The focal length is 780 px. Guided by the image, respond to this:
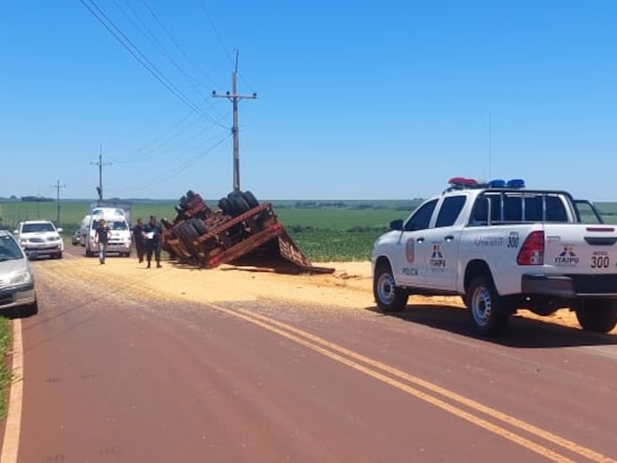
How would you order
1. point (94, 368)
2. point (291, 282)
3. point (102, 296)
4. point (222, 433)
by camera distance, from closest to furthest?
1. point (222, 433)
2. point (94, 368)
3. point (102, 296)
4. point (291, 282)

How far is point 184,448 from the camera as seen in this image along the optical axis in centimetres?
559

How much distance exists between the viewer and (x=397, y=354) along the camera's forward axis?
9125 mm

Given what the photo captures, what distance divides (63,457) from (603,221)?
28.0ft

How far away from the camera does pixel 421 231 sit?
12.3 m

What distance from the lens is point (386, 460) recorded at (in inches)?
207

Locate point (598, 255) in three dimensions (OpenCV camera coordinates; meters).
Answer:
(3.57, 0.29, 9.67)

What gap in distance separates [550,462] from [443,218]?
6978 millimetres

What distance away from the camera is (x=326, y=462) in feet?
17.1

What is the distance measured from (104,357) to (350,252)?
36.0 metres

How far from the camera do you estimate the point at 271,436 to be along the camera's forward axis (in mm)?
5815

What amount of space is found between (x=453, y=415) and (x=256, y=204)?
18.6 m

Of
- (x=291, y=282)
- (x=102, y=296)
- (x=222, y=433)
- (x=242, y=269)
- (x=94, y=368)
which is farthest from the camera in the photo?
(x=242, y=269)

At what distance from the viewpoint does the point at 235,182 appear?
3395cm

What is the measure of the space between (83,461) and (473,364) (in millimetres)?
4631

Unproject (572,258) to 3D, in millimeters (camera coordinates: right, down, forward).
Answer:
(3216, 324, 9571)

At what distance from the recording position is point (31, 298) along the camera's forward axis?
43.0 ft

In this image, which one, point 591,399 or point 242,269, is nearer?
point 591,399

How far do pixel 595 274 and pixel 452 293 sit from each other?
7.53 ft

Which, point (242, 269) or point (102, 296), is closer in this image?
point (102, 296)

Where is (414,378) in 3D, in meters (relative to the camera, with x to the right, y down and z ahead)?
(1.05, 1.45, 7.76)

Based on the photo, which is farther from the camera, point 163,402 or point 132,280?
point 132,280

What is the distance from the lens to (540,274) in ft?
31.2
